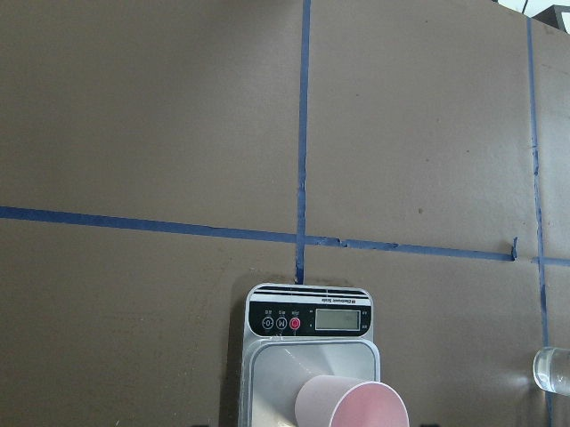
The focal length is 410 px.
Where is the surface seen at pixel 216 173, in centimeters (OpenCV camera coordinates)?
(-7.1, -4.4, 43.0)

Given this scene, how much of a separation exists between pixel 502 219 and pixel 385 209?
203 mm

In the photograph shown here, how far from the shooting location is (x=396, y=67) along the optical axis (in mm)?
549

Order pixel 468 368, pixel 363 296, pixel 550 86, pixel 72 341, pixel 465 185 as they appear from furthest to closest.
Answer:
pixel 550 86
pixel 465 185
pixel 468 368
pixel 363 296
pixel 72 341

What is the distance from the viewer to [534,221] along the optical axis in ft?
2.021

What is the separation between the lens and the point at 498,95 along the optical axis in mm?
622

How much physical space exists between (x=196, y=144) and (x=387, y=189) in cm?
24.0

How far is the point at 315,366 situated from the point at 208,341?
108 millimetres

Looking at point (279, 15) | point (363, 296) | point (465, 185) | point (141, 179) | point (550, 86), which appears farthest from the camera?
point (550, 86)

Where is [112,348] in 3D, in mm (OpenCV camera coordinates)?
(-154, 118, 369)

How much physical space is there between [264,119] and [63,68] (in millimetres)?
200

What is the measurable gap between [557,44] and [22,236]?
829 mm

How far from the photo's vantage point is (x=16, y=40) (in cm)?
37.2

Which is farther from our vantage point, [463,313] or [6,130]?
[463,313]

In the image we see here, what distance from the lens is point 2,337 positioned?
33.8 centimetres

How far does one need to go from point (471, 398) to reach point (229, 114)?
458mm

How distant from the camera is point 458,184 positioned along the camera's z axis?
56.4 cm

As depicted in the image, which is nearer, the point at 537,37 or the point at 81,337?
the point at 81,337

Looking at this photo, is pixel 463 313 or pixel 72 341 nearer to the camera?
pixel 72 341

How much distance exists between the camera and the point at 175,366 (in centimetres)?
38.7

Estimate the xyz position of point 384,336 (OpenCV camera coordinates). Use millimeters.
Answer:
(115, 141, 484)

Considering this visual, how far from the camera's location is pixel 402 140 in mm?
536

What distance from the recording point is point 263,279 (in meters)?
0.435
